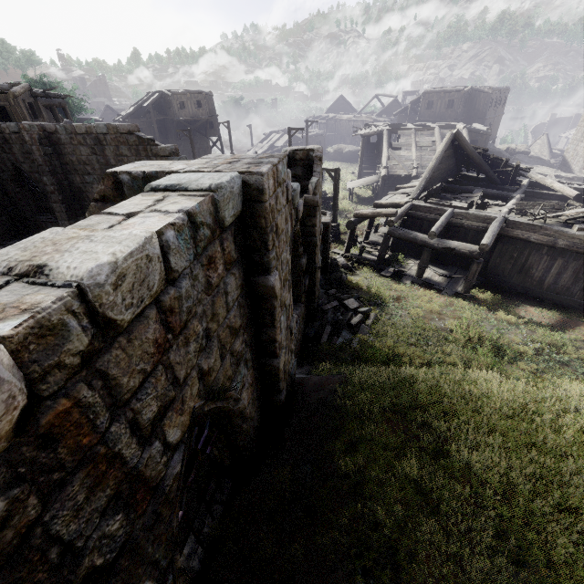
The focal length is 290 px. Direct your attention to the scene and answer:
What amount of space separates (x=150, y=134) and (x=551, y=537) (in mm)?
51301

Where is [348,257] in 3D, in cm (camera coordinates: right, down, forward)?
(356, -217, 1850)

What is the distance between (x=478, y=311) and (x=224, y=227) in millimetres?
13279

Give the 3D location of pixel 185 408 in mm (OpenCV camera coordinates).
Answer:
(-993, 1086, 2727)

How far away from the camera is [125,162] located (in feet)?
48.2

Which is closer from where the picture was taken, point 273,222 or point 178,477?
point 178,477

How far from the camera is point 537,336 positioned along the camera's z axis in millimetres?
11266

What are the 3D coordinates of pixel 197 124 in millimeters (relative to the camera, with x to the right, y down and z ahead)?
(-13281, -23547, 41062)

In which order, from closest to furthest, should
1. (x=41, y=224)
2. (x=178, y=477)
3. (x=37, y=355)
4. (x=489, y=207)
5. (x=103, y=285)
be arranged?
(x=37, y=355) < (x=103, y=285) < (x=178, y=477) < (x=489, y=207) < (x=41, y=224)

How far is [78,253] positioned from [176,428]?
1.71m

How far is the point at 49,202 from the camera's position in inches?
669

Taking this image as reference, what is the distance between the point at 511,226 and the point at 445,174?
773 cm

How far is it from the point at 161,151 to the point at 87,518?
1552 cm

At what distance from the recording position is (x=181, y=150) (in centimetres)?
4241

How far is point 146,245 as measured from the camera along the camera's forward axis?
6.18 ft

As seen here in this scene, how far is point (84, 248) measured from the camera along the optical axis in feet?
5.79

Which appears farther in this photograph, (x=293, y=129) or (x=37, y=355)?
(x=293, y=129)

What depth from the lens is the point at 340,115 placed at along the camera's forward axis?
53.8 m

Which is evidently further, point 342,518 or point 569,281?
point 569,281

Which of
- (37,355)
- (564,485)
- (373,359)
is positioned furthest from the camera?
(373,359)

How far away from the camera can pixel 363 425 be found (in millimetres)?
4852

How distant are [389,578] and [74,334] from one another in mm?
3908

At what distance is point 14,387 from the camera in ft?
3.86
